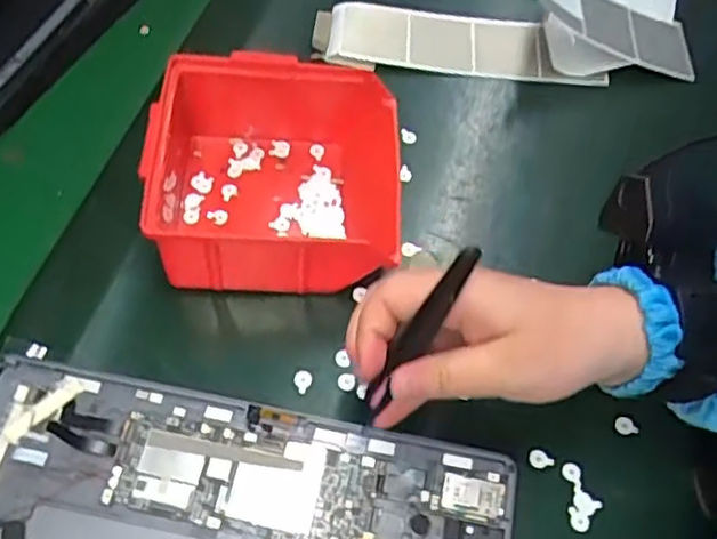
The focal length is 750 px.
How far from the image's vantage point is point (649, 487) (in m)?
0.382

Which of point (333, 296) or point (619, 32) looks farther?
point (619, 32)

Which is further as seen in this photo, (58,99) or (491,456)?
(58,99)

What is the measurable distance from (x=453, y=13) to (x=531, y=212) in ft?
0.565

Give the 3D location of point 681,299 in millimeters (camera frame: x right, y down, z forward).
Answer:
(141, 13, 329)

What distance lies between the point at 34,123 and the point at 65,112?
2.0cm

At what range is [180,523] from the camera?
0.339 metres

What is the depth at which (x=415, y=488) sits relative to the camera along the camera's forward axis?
35.3 centimetres

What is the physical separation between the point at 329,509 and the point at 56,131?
0.982ft

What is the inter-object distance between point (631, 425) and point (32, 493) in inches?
11.70

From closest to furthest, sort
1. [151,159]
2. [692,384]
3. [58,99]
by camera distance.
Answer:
[692,384]
[151,159]
[58,99]

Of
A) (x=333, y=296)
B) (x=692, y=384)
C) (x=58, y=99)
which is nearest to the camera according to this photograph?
(x=692, y=384)

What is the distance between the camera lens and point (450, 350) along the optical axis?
324 millimetres

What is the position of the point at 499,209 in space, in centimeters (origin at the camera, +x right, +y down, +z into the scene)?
(8.7, -3.7, 46.3)

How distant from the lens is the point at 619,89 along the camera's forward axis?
1.704 feet

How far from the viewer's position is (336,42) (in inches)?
19.79

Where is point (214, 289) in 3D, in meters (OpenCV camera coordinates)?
(-0.081, 0.011, 0.422)

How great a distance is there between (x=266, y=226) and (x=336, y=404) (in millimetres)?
114

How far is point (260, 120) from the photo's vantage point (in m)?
0.460

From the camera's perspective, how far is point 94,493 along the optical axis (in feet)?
1.118

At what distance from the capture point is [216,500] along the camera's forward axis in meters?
0.344

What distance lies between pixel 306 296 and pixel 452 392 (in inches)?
5.32

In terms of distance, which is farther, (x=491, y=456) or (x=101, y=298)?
(x=101, y=298)
